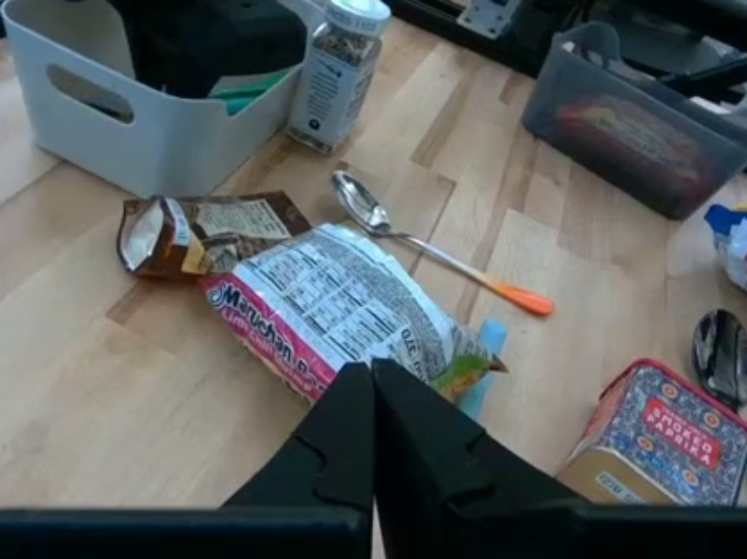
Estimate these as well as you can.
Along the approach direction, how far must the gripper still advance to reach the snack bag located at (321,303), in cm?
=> It's 15.4 cm.
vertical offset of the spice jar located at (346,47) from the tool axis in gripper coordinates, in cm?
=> The up/down offset of the spice jar located at (346,47) from the tool axis, in the gripper frame, is 7.2 cm up.
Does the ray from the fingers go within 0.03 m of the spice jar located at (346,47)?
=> nope
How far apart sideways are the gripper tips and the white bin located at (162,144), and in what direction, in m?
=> That's 0.093 m left.
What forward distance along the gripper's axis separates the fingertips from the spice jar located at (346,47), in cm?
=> Around 32.3 cm to go.
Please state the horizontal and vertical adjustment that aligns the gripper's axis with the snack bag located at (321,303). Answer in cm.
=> To line the gripper up with the snack bag located at (321,303) in its own frame, it should move 0.7 cm left and 4.6 cm down.
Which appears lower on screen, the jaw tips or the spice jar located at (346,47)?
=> The jaw tips are lower in the photo.
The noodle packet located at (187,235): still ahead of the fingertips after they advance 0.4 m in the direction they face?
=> nope
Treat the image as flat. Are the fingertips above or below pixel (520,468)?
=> In the image, the fingertips are above pixel (520,468).
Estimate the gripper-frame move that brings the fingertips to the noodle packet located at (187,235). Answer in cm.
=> Shift 7.6 cm left, 2.4 cm down and 19.4 cm forward.
